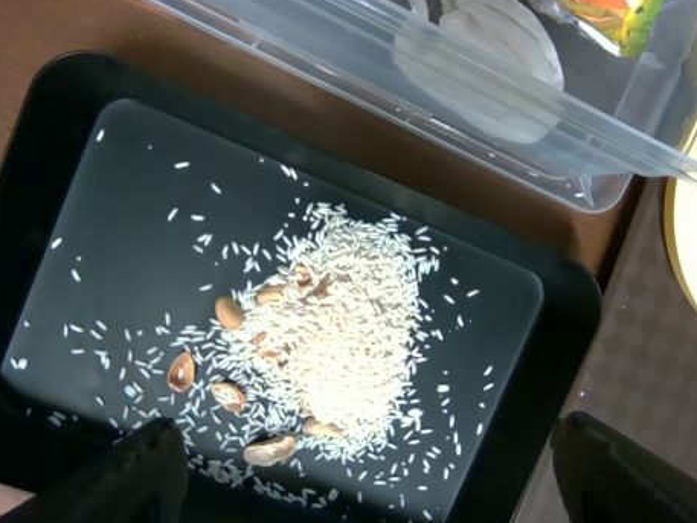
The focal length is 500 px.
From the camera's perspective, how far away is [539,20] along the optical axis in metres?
0.23

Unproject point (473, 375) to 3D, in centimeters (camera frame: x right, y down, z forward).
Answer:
(6.9, 6.3, 26.9)

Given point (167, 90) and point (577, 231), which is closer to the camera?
point (167, 90)

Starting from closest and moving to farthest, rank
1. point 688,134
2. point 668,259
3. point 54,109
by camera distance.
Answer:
point 54,109 < point 688,134 < point 668,259

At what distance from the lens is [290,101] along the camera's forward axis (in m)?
0.25

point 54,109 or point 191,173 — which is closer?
point 54,109

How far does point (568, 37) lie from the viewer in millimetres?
242

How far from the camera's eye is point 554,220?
0.27 meters

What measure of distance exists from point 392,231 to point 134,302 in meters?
0.14

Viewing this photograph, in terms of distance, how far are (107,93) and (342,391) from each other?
0.19m

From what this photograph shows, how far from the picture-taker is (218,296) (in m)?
0.25

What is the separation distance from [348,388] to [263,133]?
0.14 metres

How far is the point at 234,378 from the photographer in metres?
0.26

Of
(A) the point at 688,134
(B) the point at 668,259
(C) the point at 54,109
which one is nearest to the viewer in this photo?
(C) the point at 54,109

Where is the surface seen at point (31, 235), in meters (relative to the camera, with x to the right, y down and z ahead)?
(-0.151, -0.012, 0.239)

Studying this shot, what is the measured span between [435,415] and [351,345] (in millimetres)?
62

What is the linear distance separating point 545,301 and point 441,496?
12.4 cm

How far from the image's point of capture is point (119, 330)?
0.25 m

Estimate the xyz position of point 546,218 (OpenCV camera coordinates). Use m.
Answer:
(0.108, -0.023, 0.267)

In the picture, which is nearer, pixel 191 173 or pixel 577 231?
pixel 191 173

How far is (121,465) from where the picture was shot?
0.251 feet

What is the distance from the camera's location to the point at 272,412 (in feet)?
0.85

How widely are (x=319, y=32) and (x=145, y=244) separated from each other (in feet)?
0.44
